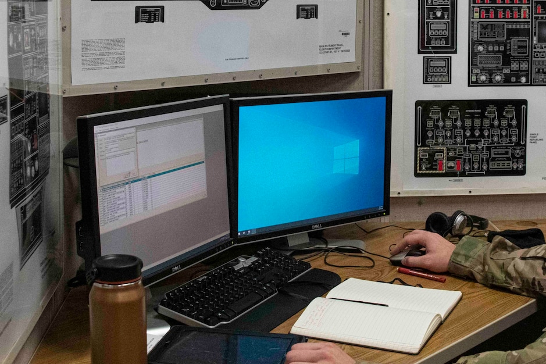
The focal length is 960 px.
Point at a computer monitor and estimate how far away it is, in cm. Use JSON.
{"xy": [156, 182], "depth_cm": 171.1}
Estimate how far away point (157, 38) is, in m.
1.89
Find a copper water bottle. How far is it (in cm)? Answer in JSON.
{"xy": [118, 348], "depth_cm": 125.6}
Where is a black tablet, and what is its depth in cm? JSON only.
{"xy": [222, 356], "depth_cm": 149.6}
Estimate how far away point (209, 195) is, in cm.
184.7
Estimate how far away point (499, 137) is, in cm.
238.4
